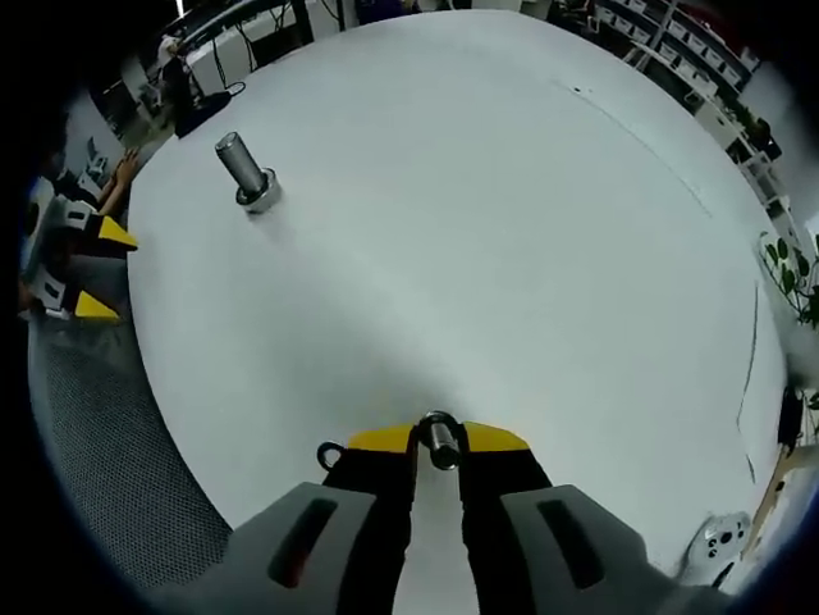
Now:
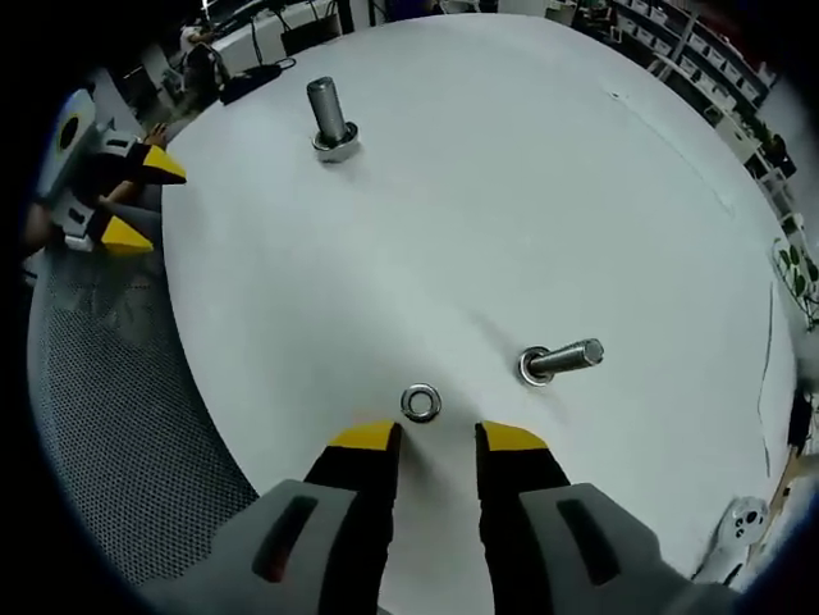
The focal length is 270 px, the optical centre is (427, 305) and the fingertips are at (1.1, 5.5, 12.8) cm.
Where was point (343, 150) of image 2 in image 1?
[265, 200]
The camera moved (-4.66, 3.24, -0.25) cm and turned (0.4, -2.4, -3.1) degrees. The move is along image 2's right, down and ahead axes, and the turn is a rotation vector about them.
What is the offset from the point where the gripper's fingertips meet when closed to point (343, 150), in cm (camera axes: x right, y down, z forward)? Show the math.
Match in image 1: (265, 200)
Lens distortion: too large to triangulate
Depth ≈ 16.8 cm
Right of the camera ≈ -6.2 cm
Down from the camera ≈ -11.4 cm
From the fingertips = (right, down, depth) - fingertips = (-6.2, -11.4, 16.8) - (1.1, 5.5, 12.8) = (-7.3, -16.9, 4.0) cm
Between the fingers? no
